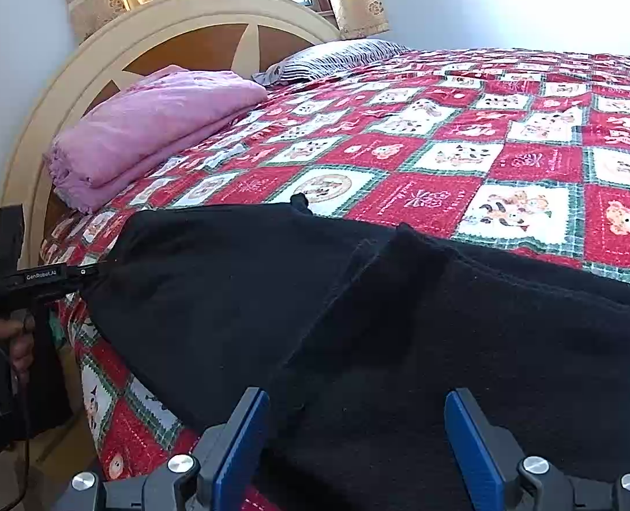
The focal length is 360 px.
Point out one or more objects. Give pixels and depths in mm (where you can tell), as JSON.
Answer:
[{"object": "striped pillow", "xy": [329, 56], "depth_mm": 1212}, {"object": "folded pink blanket", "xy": [149, 128], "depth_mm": 708}, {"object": "curved headboard", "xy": [63, 94]}]

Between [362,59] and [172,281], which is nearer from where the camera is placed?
[172,281]

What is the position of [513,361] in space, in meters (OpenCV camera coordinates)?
(0.075, 0.039, 0.115)

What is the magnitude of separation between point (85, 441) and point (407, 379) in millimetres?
916

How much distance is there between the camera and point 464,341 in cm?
12.9

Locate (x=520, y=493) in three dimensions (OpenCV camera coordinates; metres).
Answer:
(0.044, 0.051, 0.055)

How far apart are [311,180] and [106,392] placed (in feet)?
0.88

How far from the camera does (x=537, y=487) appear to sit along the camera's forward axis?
53mm

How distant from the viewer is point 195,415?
163 mm

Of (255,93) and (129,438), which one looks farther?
(255,93)

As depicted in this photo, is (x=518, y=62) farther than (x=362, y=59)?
No

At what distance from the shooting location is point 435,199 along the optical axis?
0.25 meters

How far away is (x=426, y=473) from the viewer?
0.327 ft

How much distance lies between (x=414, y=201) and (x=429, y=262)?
0.385 feet

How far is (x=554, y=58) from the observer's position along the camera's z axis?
74.1 cm

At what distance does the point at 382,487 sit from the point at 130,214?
541 mm

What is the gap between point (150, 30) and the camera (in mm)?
974

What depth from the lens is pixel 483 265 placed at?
152 millimetres
